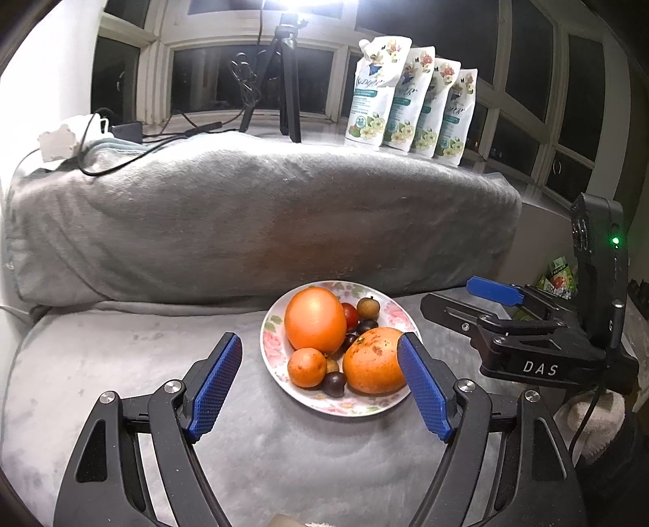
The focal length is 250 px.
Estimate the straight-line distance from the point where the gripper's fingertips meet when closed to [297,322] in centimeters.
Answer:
11.3

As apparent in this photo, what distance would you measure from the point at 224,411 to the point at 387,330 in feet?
0.584

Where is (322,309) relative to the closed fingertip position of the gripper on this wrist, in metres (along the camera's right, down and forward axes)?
(0.003, 0.004, 0.113)

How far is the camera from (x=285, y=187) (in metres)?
0.227

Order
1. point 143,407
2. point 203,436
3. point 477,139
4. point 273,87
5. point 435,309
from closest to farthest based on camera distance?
point 143,407, point 435,309, point 203,436, point 273,87, point 477,139

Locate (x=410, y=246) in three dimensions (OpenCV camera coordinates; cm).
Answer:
(12.3, -3.1, 32.3)

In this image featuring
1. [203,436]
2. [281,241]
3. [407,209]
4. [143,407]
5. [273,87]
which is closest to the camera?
[143,407]

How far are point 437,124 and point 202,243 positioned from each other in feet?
1.496

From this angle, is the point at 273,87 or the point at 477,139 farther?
the point at 477,139

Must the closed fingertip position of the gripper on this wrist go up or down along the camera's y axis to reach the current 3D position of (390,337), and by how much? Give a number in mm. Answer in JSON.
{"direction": "down", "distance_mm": 27}

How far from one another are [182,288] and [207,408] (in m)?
0.235

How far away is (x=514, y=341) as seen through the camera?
91 millimetres

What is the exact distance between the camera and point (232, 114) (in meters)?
0.792

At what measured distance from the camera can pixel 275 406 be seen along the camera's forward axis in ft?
0.708

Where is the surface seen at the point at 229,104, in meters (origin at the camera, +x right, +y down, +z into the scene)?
(-0.360, -0.660, 0.793)

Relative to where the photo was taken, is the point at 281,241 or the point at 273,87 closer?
the point at 281,241

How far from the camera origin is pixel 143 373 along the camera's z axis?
20.9cm

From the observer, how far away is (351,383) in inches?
8.38

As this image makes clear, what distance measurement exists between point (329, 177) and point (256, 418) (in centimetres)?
24.7

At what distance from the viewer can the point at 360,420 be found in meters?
0.212

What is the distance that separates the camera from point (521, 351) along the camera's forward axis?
0.283 ft

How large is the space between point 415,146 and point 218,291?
0.446 meters

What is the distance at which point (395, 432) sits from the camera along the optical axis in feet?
0.661

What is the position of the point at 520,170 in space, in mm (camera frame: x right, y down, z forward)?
(1407, -698, 1220)

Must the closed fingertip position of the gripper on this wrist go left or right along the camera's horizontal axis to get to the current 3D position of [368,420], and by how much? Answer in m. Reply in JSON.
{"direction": "right", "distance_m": 0.049}

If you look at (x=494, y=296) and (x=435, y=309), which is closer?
(x=435, y=309)

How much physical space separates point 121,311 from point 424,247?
439 mm
